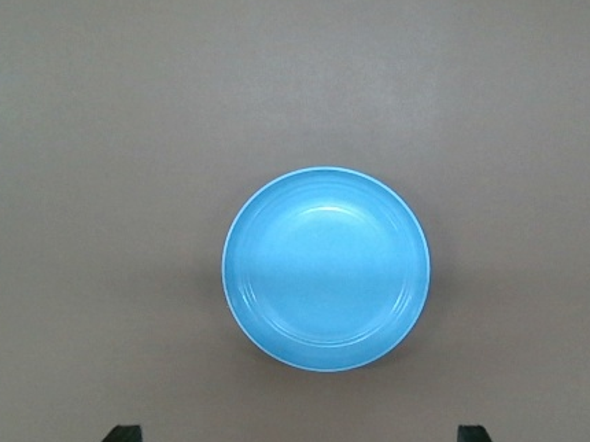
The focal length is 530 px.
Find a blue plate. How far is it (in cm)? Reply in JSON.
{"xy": [325, 266], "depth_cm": 52.3}
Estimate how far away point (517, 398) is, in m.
0.542
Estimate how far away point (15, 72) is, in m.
0.507
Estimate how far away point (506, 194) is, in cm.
51.7
